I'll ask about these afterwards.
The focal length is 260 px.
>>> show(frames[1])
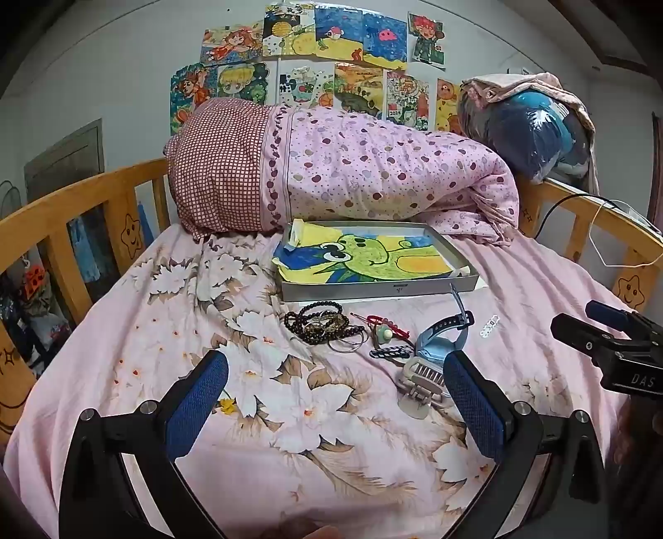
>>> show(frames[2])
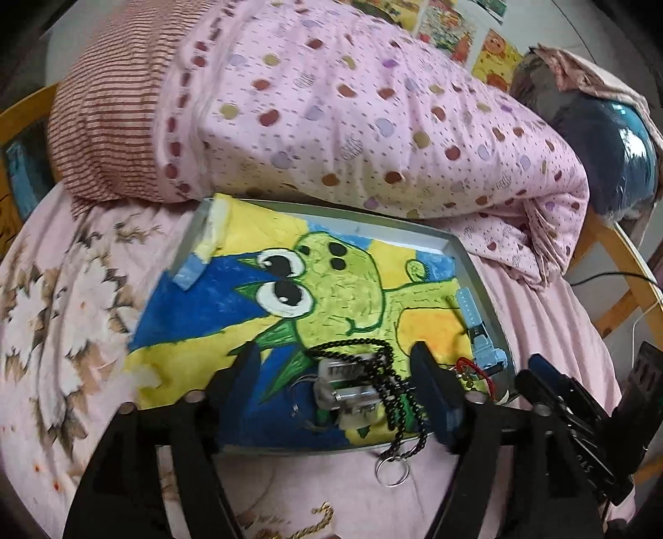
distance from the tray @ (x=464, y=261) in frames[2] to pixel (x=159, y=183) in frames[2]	398 mm
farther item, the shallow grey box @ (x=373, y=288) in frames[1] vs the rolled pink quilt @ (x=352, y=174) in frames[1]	the rolled pink quilt
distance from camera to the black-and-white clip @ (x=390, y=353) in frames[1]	287 mm
